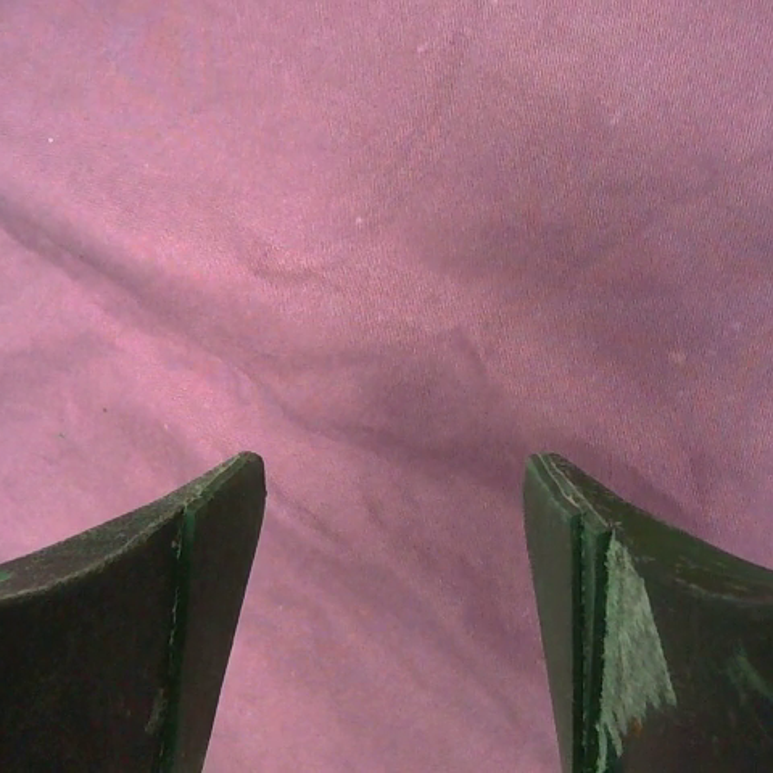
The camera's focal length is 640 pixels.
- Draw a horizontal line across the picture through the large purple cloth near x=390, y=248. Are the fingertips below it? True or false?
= true
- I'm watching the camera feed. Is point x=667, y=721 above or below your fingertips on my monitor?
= below
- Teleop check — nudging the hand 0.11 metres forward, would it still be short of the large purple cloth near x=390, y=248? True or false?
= false
